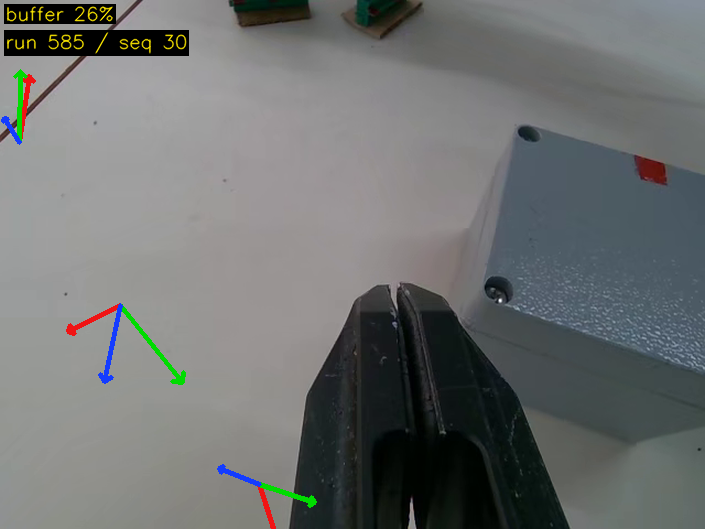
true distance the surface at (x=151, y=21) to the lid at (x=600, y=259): 26 centimetres.
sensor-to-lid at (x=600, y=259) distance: 11 centimetres.
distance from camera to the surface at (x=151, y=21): 24 centimetres.
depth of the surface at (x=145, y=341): 15 centimetres.
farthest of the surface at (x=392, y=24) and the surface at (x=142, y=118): The surface at (x=392, y=24).
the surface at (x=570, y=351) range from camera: 11 centimetres.
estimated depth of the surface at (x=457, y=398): 6 centimetres.
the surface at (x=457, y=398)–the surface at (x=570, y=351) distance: 6 centimetres.
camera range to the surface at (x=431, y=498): 6 centimetres.
